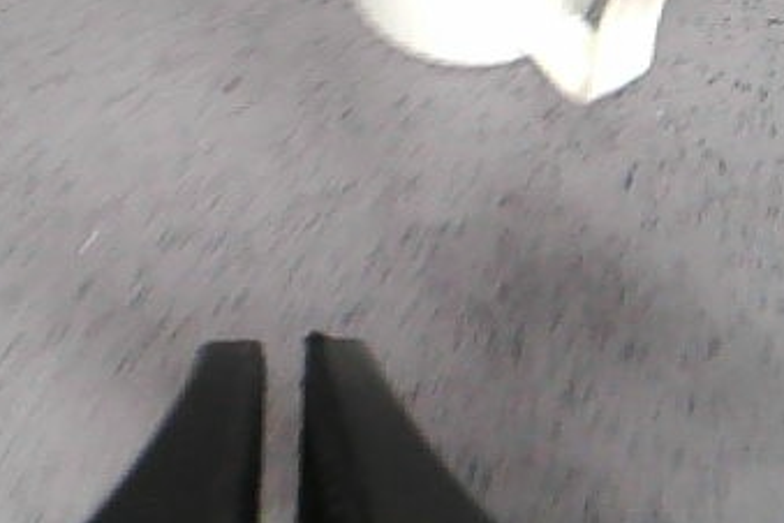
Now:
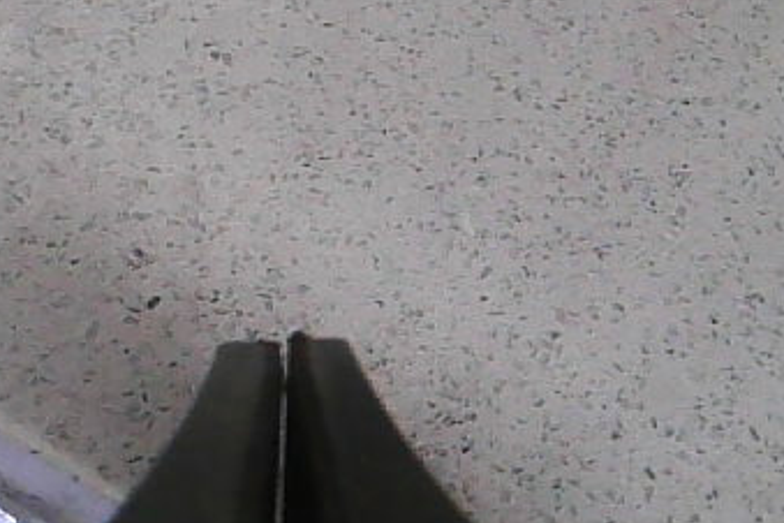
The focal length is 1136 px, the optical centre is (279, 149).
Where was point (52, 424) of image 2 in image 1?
out of view
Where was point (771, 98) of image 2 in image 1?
out of view
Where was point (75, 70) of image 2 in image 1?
hidden
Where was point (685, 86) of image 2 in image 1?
out of view
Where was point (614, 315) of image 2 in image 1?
out of view
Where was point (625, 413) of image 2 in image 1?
out of view
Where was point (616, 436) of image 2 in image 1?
out of view
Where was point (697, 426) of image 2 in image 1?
out of view
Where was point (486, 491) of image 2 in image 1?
out of view
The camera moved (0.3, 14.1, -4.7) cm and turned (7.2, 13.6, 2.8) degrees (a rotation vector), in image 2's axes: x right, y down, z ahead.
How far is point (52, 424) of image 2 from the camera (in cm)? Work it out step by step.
In image 1: out of view, so can't triangulate
Estimated depth ~ 24.3 cm
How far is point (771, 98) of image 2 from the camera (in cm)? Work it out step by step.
In image 1: out of view, so can't triangulate
Estimated depth ~ 32.8 cm
